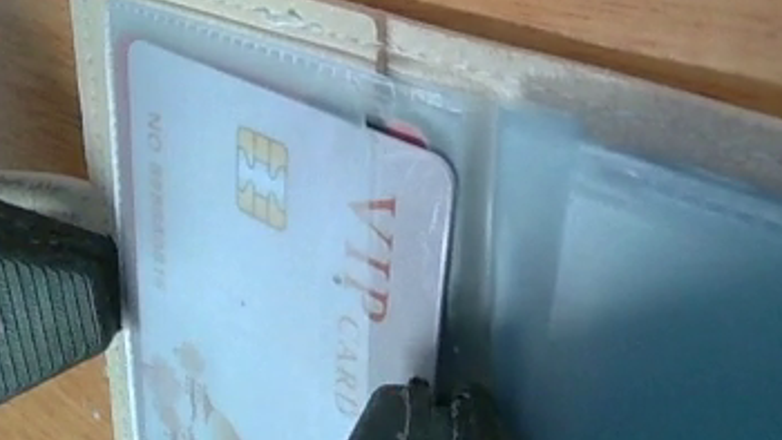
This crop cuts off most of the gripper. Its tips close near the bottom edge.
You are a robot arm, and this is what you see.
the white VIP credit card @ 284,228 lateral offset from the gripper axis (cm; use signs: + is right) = -1.8
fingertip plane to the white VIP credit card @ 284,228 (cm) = 1.9
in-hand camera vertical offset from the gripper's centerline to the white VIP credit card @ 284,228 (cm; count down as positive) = -1.4
